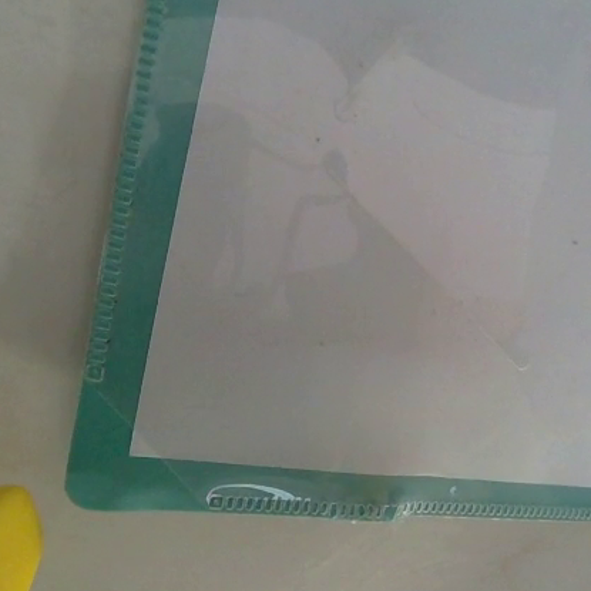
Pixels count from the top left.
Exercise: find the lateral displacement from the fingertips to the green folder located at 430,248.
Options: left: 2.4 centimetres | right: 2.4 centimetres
right: 2.4 centimetres
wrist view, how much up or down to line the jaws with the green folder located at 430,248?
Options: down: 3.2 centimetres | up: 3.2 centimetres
up: 3.2 centimetres
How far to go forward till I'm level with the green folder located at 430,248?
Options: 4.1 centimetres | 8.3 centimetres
4.1 centimetres
